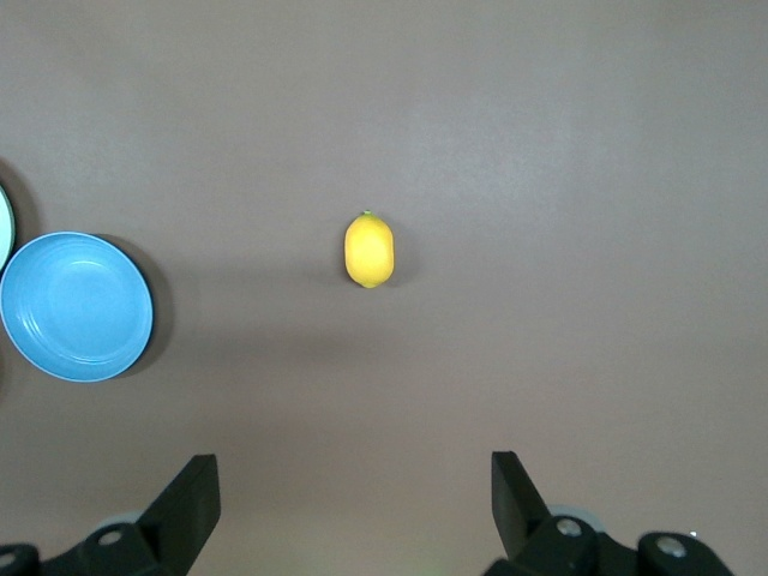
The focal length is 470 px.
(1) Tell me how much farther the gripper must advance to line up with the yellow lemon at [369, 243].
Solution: To be level with the yellow lemon at [369, 243], the gripper must still advance 39.0cm.
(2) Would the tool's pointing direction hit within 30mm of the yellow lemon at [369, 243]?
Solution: No.
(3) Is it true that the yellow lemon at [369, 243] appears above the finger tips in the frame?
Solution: Yes.
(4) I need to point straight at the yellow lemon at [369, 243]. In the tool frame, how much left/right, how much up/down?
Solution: Aligning the claw with the yellow lemon at [369, 243] in gripper coordinates takes 0.6cm to the left and 7.0cm up.
